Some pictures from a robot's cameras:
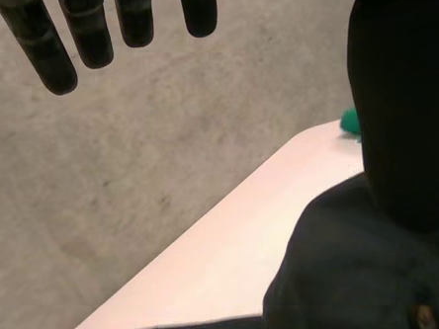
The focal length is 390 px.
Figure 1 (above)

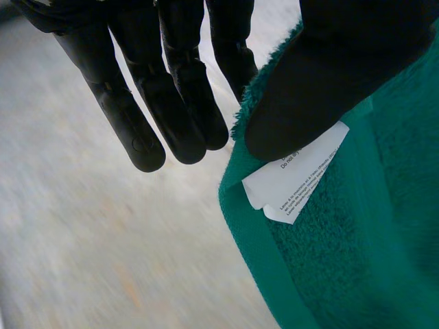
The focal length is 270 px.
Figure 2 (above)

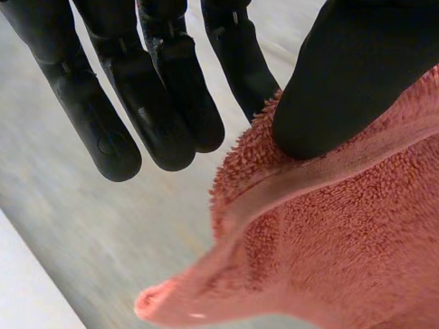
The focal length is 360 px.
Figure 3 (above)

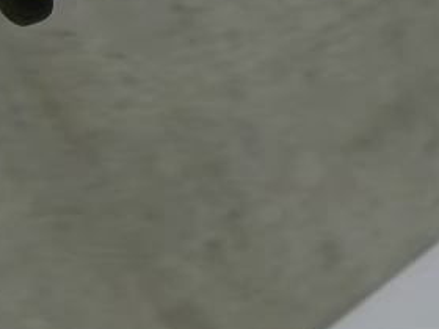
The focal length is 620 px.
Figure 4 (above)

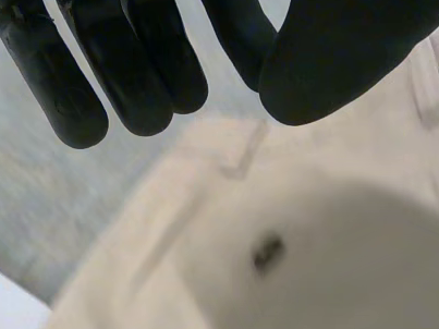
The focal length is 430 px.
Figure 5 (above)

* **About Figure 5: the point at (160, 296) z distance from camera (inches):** 8
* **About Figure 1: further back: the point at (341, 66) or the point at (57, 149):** point at (341, 66)
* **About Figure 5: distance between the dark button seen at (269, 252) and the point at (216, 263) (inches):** 1
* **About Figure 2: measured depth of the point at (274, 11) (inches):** 37
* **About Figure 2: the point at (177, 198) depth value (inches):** 24
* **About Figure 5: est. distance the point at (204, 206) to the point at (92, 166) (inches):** 10
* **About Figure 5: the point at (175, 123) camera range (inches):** 19
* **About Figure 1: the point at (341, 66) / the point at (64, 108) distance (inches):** 33
